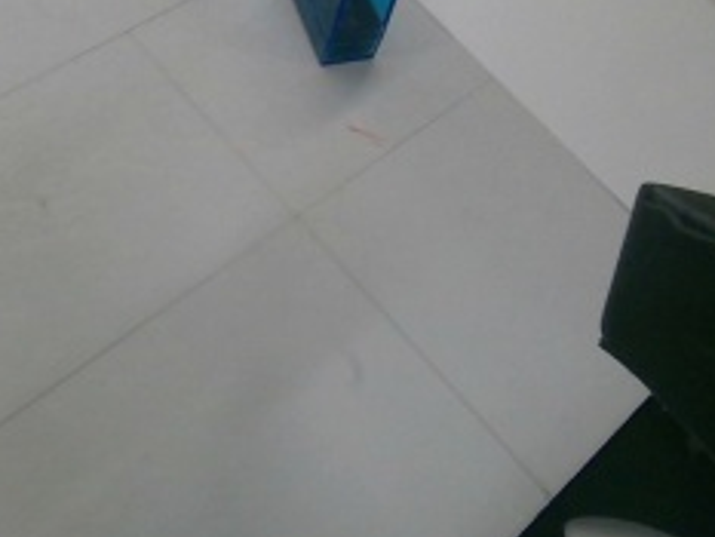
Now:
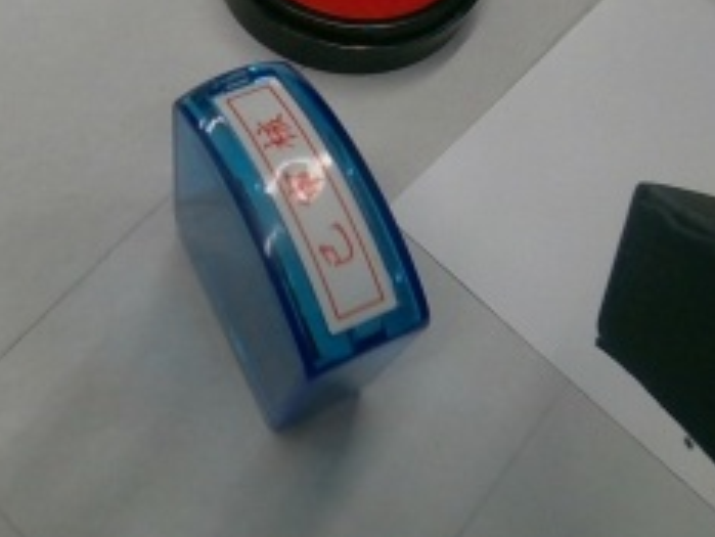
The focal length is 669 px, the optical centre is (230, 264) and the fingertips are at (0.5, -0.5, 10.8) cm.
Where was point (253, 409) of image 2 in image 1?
[311, 54]
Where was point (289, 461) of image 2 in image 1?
[329, 80]
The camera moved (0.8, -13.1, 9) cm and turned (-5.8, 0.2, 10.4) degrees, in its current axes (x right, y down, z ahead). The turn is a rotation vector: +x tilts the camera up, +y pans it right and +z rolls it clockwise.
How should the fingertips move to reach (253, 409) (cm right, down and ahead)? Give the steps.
In image 1: (311, 54)
Lens distortion: small
Without the rotation = (311, 54) rotated by (5.8, -0.2, -10.4) degrees = (265, -34)
Parallax in y = -34 - 409 = -443 px
Pixels from centre = -34 - 264 = -298 px
Depth = (focal length * move down - pixels from centre * move ahead) / parallax = (669 * (-13.1) - (-298) * 9) / (-443) = (-8763.9 - (-2682)) / (-443) = -6081.9 / (-443) = 13.7 cm
Right of the camera = (x - centre x) * depth / focal length = (253 - 230) * 13.7 / 669 = 0.5 cm
Down from the camera = (y - centre y) * depth / focal length = (409 - 264) * 13.7 / 669 = 3.0 cm
From the fingertips = (right, down, depth) - fingertips = (0.5, 3.0, 13.7) - (0.5, -0.5, 10.8) = (0.0, 3.5, 2.9) cm
Is that point where the fingertips would close? no
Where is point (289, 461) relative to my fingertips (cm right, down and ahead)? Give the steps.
In image 1: (329, 80)
Lens distortion: small
Without the rotation = (329, 80) rotated by (5.8, -0.2, -10.4) degrees = (288, -10)
Parallax in y = -10 - 461 = -471 px
Pixels from centre = -10 - 264 = -274 px
Depth = (focal length * move down - pixels from centre * move ahead) / parallax = (669 * (-13.1) - (-274) * 9) / (-471) = (-8763.9 - (-2466)) / (-471) = -6297.9 / (-471) = 13.4 cm
Right of the camera = (x - centre x) * depth / focal length = (289 - 230) * 13.4 / 669 = 1.2 cm
Down from the camera = (y - centre y) * depth / focal length = (461 - 264) * 13.4 / 669 = 3.9 cm
From the fingertips = (right, down, depth) - fingertips = (1.2, 3.9, 13.4) - (0.5, -0.5, 10.8) = (0.7, 4.4, 2.6) cm
Is that point where the fingertips would close? no
